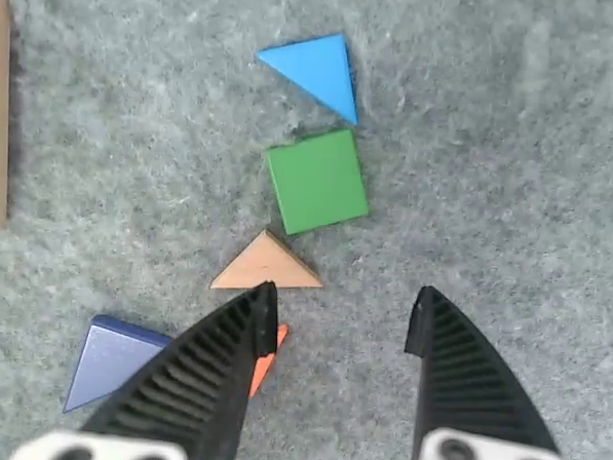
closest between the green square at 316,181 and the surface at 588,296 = The green square at 316,181.
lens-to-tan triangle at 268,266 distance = 20.3 cm.
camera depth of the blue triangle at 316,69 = 18.0 cm.
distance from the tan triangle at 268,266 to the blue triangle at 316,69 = 8.4 cm.
